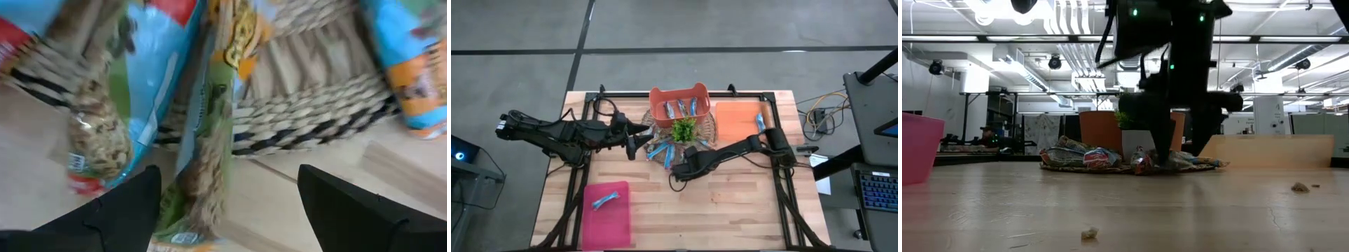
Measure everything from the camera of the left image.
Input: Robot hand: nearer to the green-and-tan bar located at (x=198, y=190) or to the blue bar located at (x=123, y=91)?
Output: The green-and-tan bar is nearer.
